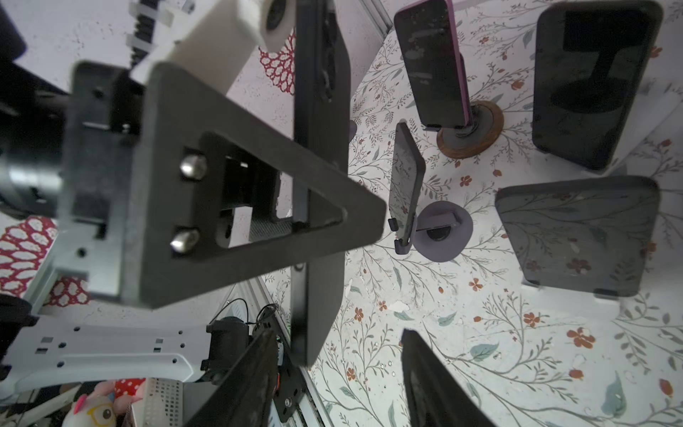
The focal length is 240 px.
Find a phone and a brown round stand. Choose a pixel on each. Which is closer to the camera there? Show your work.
Phone: pixel (425, 21), depth ≈ 25.6 cm
Brown round stand: pixel (459, 146), depth ≈ 36.2 cm
Depths: 25.6 < 36.2
Closer: phone
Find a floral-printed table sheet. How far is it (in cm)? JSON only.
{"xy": [551, 368], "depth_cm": 22.0}
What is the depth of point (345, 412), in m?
0.34
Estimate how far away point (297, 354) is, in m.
0.10
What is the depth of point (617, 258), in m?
0.16
